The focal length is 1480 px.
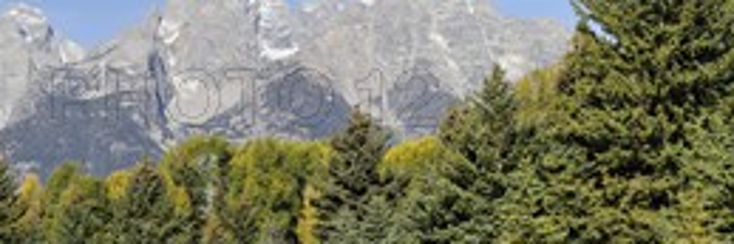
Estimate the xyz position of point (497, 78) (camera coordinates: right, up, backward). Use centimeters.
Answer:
(519, 175, -5900)

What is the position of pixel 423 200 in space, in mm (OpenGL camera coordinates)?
(2384, -3282, -62245)

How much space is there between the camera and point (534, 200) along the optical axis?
45277 millimetres

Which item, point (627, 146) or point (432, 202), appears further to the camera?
point (432, 202)

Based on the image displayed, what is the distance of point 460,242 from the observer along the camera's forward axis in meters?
56.9

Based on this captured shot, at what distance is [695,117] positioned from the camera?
4443 cm

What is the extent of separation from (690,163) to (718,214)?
1.83 metres

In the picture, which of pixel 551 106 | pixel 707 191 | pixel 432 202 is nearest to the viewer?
pixel 707 191

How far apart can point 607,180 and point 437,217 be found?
16.9 metres

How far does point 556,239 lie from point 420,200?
1901 centimetres

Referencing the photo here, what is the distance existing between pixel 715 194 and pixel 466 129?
17863 mm

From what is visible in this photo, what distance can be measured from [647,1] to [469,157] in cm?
1531

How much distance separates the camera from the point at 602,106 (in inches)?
1805

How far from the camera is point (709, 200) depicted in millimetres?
40730

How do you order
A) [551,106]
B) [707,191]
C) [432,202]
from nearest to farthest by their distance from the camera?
1. [707,191]
2. [551,106]
3. [432,202]

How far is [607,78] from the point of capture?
4454cm

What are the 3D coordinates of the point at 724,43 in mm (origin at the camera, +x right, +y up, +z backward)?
(11304, 2468, -47054)

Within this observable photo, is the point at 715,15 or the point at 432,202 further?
the point at 432,202

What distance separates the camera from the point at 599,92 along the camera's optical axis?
148ft

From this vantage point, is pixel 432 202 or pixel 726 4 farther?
pixel 432 202

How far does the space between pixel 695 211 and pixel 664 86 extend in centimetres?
521

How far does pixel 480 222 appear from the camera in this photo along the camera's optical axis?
56.5 metres

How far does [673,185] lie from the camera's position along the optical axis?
143ft
